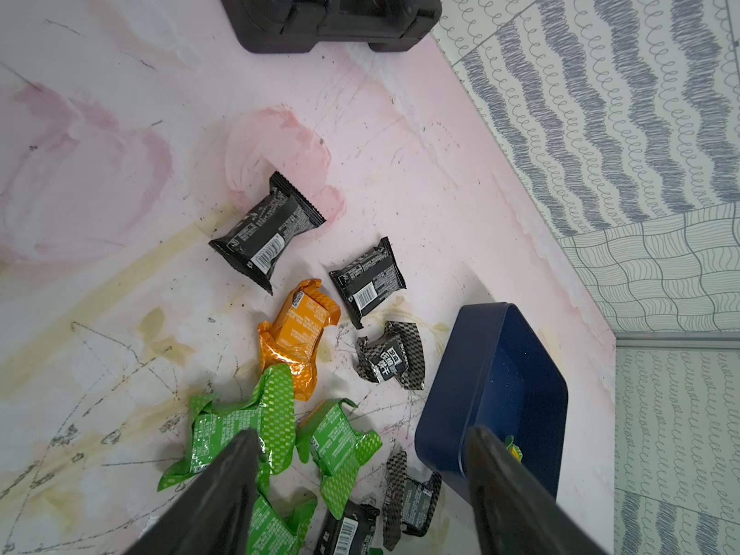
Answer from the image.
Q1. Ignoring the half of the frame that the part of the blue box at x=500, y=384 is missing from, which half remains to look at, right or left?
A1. right

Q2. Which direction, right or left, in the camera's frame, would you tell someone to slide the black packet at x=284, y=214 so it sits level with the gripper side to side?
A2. right

